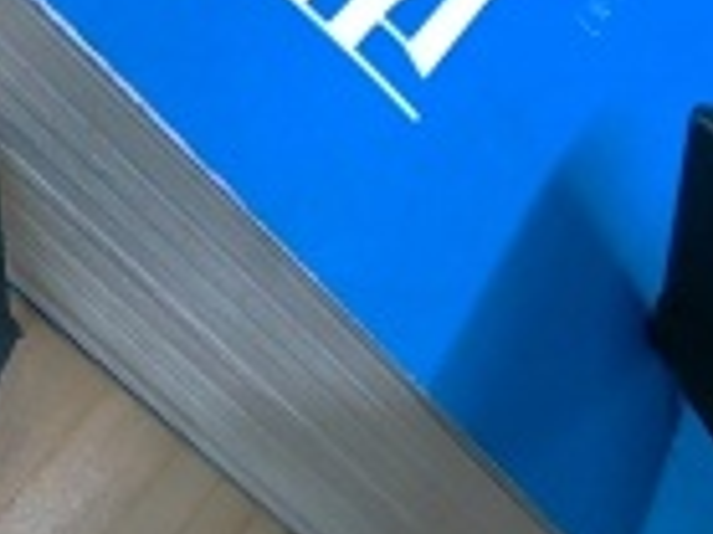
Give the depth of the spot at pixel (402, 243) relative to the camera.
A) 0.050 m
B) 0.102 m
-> B
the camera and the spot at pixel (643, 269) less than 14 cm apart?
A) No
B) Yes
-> B
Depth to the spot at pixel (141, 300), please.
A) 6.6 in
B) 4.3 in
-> B
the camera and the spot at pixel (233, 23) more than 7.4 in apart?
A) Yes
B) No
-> B
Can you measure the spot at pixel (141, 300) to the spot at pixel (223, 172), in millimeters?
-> 22 mm.
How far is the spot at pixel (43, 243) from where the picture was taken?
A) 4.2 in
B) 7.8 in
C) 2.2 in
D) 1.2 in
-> A
